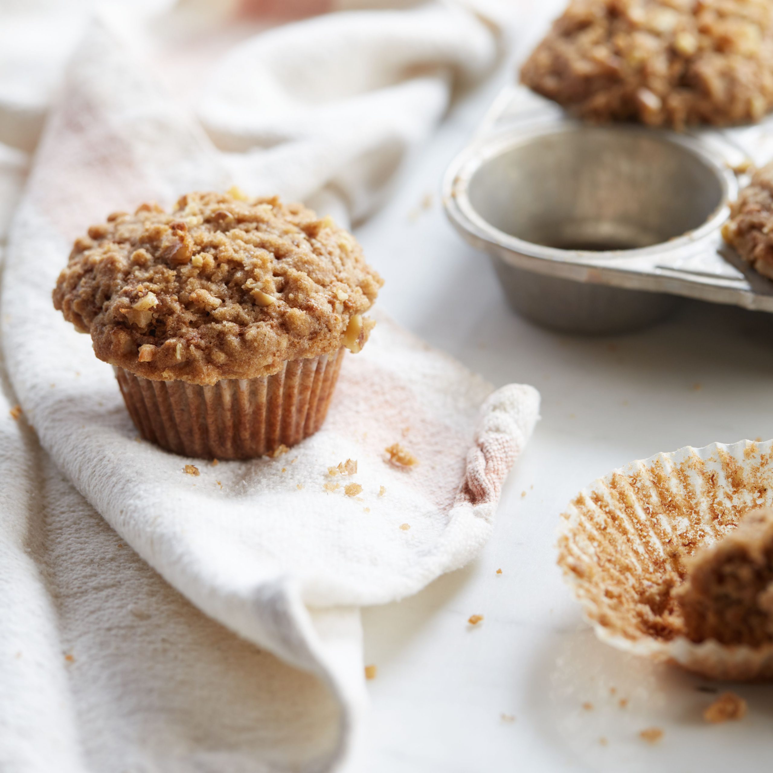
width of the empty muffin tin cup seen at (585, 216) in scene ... 6.4 cm.
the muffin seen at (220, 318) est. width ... 7.5 cm.
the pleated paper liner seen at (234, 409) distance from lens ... 33.7 cm.
